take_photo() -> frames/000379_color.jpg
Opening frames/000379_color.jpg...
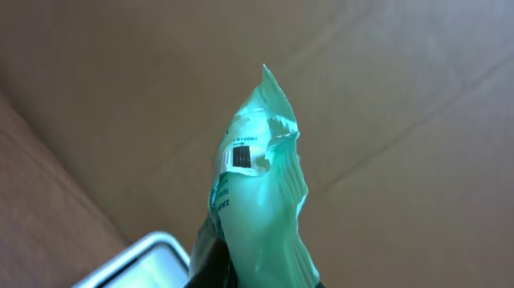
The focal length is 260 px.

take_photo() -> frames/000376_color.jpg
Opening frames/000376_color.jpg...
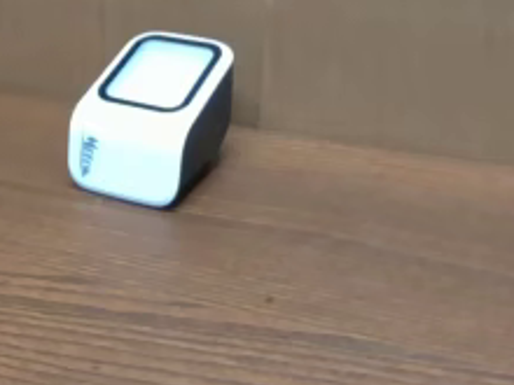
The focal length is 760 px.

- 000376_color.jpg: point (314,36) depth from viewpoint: 0.616 metres
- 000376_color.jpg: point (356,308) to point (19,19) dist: 0.436 metres
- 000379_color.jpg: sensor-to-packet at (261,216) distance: 0.072 metres
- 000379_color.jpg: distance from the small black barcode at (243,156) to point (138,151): 0.279 metres
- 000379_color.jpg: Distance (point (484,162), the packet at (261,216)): 0.315 metres
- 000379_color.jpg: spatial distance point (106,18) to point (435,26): 0.372 metres
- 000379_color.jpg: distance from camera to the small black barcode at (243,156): 0.084 metres
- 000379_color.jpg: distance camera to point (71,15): 0.319 metres
